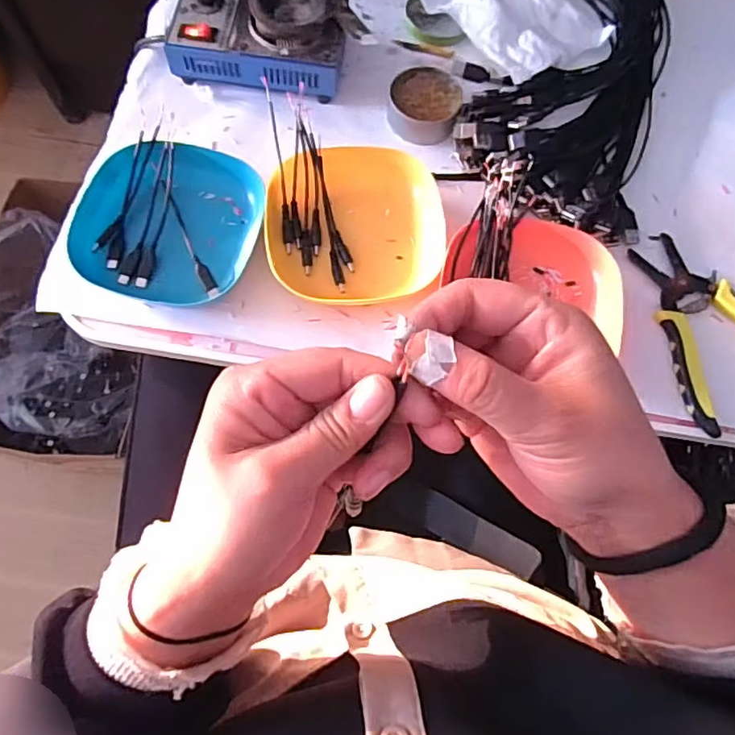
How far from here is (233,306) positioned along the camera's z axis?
0.439 metres

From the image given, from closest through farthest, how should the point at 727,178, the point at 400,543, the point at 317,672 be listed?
the point at 317,672 < the point at 400,543 < the point at 727,178

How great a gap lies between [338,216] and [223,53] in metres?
0.178

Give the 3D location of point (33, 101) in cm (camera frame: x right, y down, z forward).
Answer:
(-65.2, -51.9, 107.6)

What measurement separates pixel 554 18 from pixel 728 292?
0.317 m

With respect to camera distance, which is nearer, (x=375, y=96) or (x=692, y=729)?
(x=692, y=729)

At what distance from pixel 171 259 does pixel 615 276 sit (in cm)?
34.8

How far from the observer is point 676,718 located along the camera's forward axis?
239mm

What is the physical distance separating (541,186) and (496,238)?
0.065m

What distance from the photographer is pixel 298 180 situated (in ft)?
1.496

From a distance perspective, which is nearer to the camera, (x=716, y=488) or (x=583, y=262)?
(x=583, y=262)

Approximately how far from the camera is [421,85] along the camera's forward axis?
0.499 metres

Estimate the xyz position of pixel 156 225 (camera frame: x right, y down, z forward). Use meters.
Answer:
(-0.172, -0.116, 0.451)

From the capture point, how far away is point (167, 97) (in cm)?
50.3

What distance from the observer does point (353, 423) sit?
0.701ft

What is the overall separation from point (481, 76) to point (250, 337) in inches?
13.02

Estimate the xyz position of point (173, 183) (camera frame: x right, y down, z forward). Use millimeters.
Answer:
(-160, -152, 457)

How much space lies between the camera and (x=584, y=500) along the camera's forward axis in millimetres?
213

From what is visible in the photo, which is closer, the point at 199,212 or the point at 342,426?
the point at 342,426

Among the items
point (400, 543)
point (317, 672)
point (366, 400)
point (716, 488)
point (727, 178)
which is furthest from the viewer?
point (716, 488)

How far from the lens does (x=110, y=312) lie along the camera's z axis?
0.433 metres

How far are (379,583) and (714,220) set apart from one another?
0.423 meters

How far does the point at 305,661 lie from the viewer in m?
0.317
